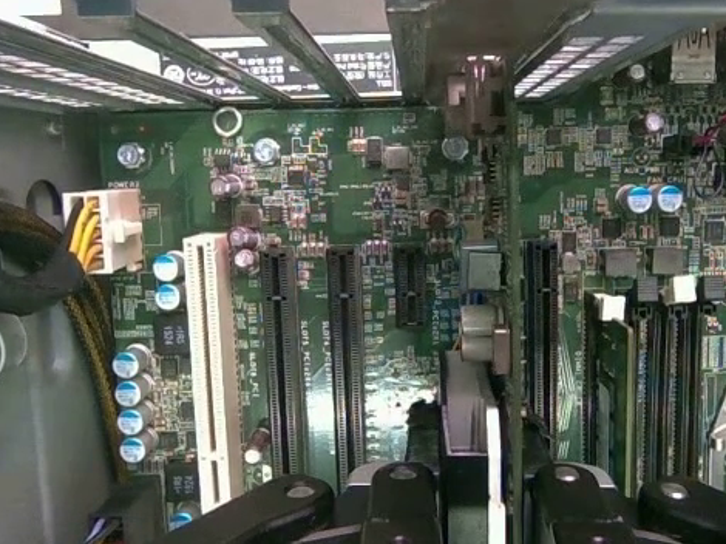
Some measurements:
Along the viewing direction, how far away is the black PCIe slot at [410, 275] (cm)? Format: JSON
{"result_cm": 19.0}
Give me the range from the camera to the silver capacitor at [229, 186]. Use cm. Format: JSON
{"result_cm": 18.3}
